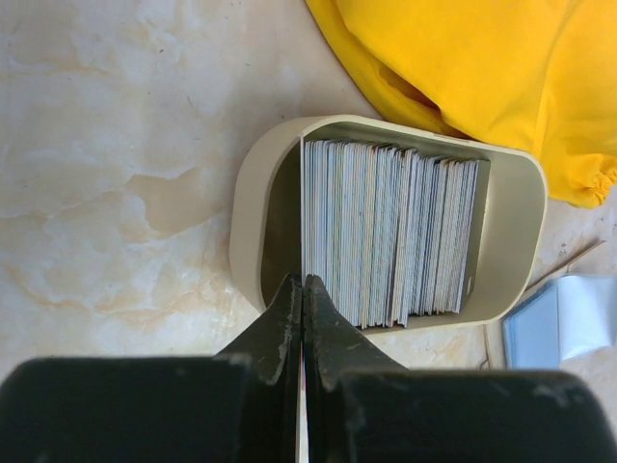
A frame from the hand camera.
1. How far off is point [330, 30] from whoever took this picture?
About 19.3cm.
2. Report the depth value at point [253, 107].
About 19.4cm.
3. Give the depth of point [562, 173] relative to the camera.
About 30.3cm.
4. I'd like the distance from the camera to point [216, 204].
About 19.5cm.
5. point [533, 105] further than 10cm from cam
Yep.
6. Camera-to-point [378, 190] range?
About 19.0cm.
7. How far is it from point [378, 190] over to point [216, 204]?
About 7.5cm.
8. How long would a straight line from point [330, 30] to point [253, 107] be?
About 5.1cm.
